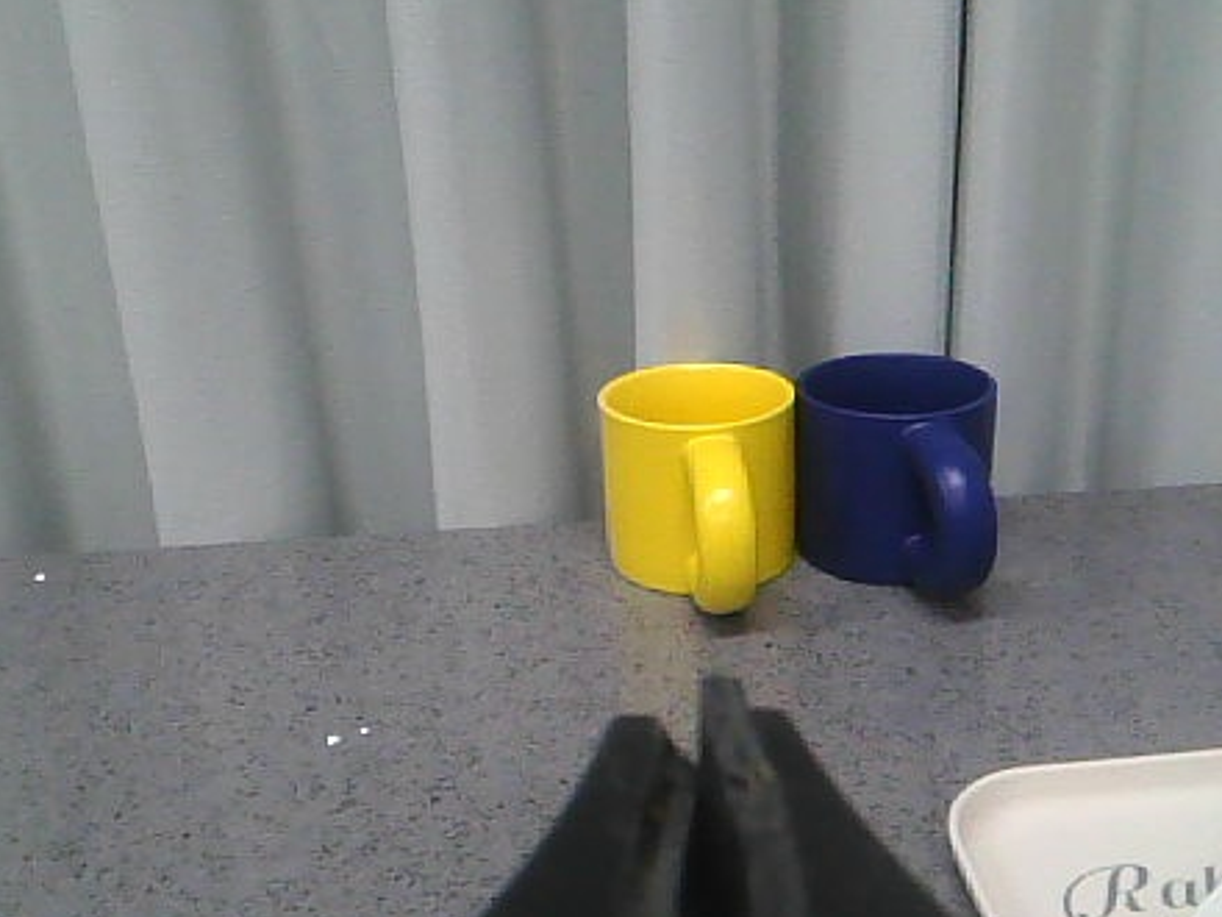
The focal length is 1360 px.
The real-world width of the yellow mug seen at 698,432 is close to 83 millimeters.
